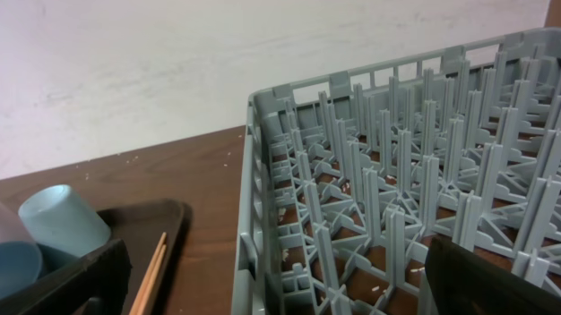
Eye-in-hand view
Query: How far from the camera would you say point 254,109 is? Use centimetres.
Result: Looks like 43.2 centimetres.
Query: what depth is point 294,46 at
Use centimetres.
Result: It's roughly 54.8 centimetres from the lens.
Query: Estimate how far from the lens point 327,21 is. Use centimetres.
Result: 53.1 centimetres from the camera.
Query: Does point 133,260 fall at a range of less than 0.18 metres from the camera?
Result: No.
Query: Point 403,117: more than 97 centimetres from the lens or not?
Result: No.
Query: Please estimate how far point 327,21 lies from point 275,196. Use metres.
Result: ~0.352 metres
